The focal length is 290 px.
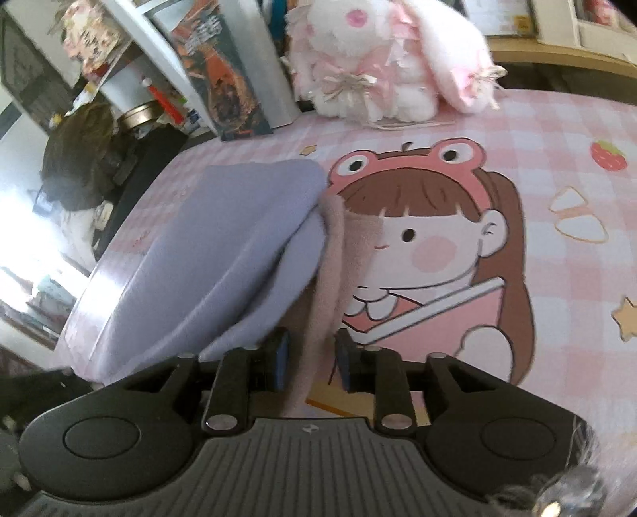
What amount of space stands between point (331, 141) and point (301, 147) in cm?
4.1

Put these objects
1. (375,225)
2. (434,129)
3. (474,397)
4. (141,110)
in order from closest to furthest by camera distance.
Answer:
(474,397)
(375,225)
(434,129)
(141,110)

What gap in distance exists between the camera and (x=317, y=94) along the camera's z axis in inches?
11.89

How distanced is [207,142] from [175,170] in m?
0.086

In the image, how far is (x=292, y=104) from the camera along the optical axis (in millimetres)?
370

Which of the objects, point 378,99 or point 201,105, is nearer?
point 378,99

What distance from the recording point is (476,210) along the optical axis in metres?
0.171

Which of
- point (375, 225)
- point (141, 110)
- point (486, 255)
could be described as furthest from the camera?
point (141, 110)

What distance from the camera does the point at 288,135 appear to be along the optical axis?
36.0cm

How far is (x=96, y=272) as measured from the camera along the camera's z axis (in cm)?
48.1

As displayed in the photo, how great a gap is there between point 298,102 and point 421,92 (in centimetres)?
20.6

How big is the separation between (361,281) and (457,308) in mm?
63

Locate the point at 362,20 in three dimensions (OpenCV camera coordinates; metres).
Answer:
(0.047, -0.206, 0.185)

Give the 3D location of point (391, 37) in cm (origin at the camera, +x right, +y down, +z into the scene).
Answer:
(7.0, -18.8, 18.6)

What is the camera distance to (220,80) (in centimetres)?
35.4

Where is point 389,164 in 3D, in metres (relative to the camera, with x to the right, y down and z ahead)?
(0.070, -0.086, 0.236)

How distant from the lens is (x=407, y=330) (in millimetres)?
154

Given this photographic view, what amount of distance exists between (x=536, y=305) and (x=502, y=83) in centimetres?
25.1

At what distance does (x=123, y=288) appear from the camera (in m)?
0.367

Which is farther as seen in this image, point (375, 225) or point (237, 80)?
point (237, 80)

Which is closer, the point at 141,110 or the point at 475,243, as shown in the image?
the point at 475,243

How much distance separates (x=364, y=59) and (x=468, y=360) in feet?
0.824

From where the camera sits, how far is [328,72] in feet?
0.852
